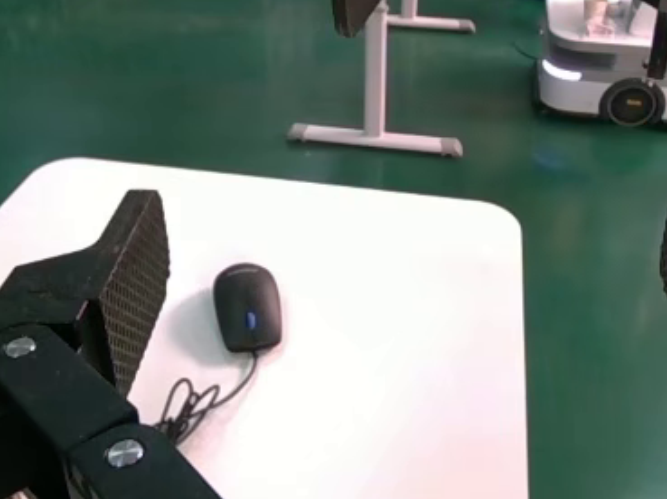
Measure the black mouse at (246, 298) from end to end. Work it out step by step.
Actual span ≈ 7.6 cm
Endpoints: (241, 265), (254, 350)
Apparent span = √((254 − 241)² + (350 − 265)²) = 86 px
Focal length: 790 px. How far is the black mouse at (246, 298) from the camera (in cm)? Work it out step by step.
Distance = focal length × actual span ÷ apparent span = 790 × 7.6 ÷ 86 = 69.8 cm
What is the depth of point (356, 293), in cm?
76.6
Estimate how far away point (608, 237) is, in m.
1.966
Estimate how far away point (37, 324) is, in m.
0.111
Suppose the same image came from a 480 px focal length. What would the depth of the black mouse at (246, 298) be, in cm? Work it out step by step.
Distance = focal length × actual span ÷ apparent span = 480 × 7.6 ÷ 86 = 42.4 cm
